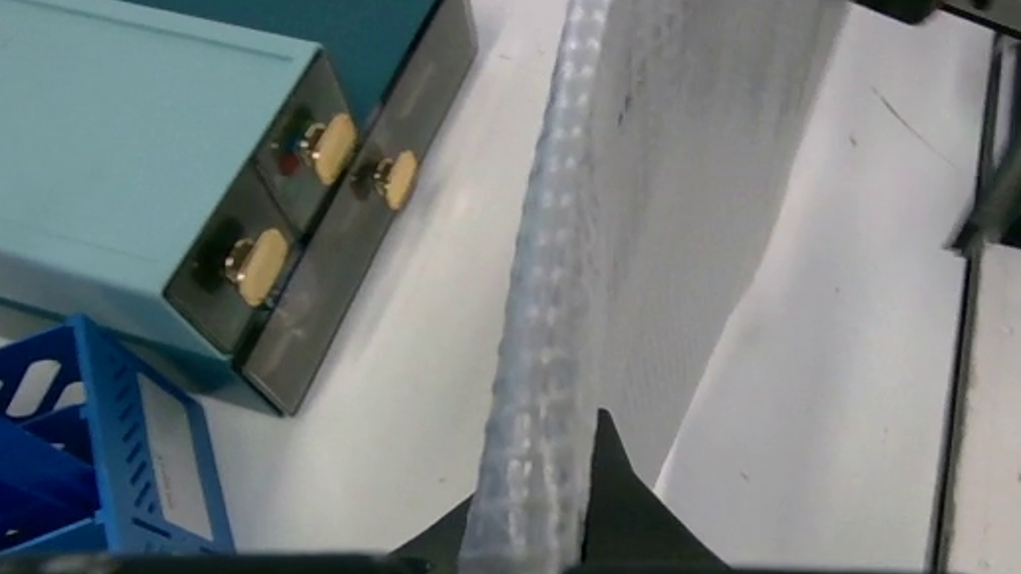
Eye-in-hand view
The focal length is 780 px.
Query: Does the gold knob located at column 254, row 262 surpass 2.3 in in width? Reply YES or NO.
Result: NO
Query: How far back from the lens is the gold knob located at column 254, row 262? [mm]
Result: 379 mm
